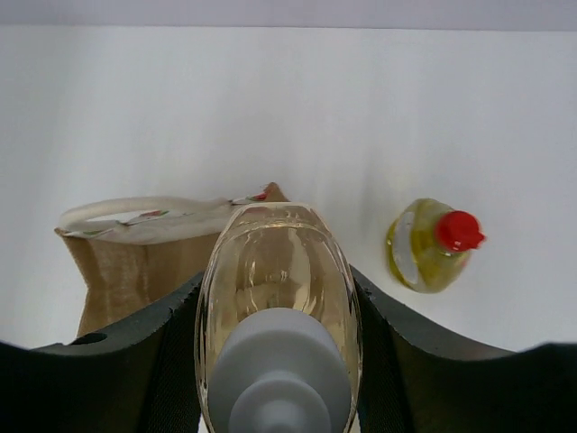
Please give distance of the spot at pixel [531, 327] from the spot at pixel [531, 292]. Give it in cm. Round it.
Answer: 4 centimeters or so.
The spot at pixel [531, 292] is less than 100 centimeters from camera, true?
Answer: yes
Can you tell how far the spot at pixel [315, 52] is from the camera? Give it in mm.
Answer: Roughly 508 millimeters.
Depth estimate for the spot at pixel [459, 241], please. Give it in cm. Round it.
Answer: 25 centimeters from the camera.
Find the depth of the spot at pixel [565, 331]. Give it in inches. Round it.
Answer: Its depth is about 16 inches.
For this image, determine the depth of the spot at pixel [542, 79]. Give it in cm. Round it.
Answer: Close to 46 centimeters.
